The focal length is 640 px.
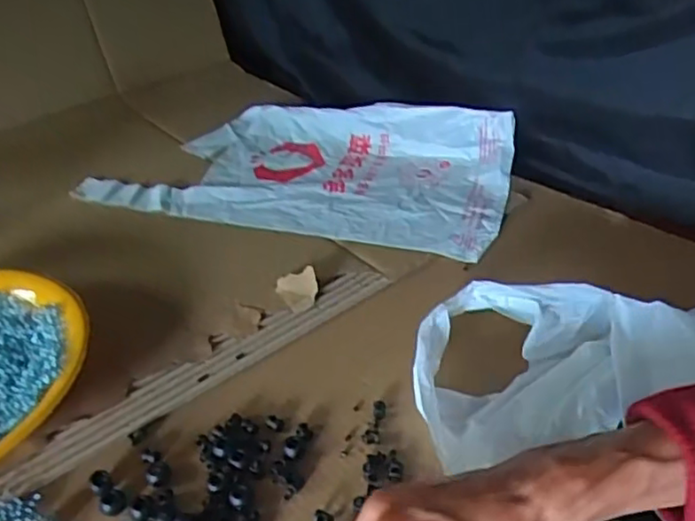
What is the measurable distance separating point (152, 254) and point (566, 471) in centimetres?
46.1

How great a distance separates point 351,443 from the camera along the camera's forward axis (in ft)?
1.436

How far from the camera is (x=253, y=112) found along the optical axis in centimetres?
84.7

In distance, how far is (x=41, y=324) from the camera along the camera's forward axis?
1.664 ft

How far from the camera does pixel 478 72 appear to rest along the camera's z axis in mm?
698

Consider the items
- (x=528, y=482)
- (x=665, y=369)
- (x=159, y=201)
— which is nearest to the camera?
(x=528, y=482)

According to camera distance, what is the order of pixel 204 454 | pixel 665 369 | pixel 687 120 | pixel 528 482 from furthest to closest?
pixel 687 120
pixel 204 454
pixel 665 369
pixel 528 482

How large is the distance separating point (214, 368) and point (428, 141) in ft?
1.247

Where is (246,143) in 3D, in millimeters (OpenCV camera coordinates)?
(-128, -148, 818)

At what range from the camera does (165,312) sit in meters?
0.555

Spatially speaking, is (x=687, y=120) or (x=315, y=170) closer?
(x=687, y=120)

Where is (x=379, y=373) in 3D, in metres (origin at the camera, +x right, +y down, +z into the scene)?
(0.025, 0.086, 0.491)

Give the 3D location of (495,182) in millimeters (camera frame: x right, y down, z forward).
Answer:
(157, -83, 682)

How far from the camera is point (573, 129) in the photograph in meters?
0.662

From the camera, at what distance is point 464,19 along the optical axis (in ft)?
2.232

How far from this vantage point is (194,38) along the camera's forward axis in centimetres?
99.9

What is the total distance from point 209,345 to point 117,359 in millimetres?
71

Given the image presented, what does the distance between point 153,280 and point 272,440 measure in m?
0.226

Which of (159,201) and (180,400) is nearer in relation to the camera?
(180,400)

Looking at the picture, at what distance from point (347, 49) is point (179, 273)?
1.401ft

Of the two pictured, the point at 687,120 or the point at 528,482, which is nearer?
the point at 528,482

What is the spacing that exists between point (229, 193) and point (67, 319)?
0.255 m

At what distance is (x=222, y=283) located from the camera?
23.04 inches
